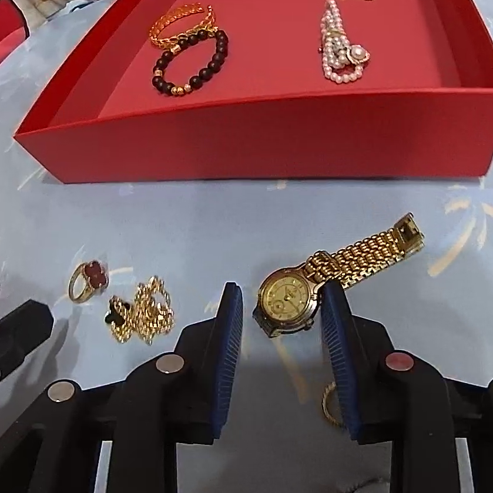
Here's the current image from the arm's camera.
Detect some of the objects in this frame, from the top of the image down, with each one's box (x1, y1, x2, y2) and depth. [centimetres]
- gold chain: [149, 4, 216, 49]; 25.4 cm
- black bead bracelet: [152, 28, 228, 96]; 24.5 cm
- gold wristwatch: [253, 213, 424, 337]; 12.2 cm
- red stone ring: [68, 260, 108, 303]; 14.7 cm
- gold chain: [107, 276, 175, 345]; 13.8 cm
- gold ring: [105, 295, 133, 343]; 13.7 cm

